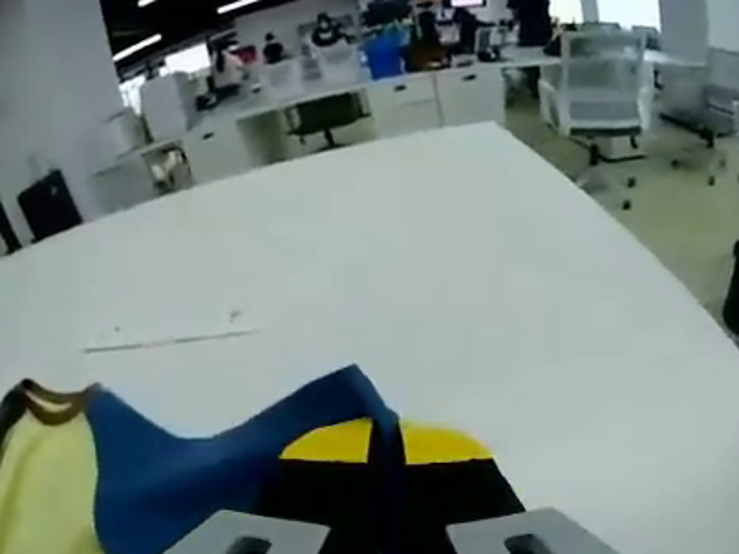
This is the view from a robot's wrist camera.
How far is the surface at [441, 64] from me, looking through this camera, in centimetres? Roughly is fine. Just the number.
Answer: 194
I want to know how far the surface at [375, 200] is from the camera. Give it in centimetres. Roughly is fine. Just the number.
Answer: 61
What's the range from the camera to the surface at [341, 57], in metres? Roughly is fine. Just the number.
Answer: 2.00
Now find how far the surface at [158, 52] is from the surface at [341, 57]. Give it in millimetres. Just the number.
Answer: 5927
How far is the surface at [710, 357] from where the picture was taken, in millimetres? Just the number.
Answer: 227
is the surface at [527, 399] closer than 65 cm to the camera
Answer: yes
